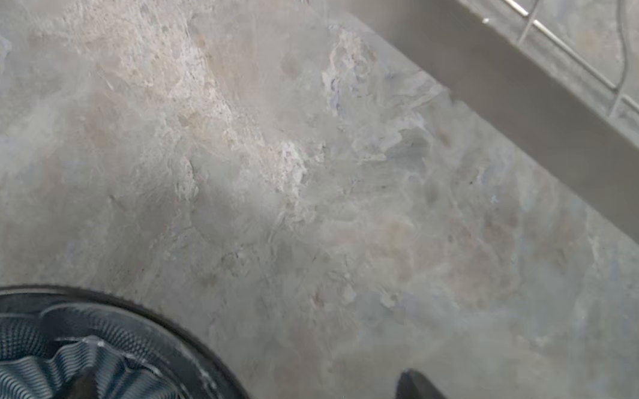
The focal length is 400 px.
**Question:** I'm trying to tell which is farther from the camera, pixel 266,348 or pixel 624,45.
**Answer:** pixel 624,45

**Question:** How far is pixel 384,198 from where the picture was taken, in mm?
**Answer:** 170

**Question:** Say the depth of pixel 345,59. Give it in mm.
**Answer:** 167

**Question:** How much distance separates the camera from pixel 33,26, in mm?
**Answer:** 128

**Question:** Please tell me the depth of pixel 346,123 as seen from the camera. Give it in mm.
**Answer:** 166

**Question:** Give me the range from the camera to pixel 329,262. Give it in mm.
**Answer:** 162

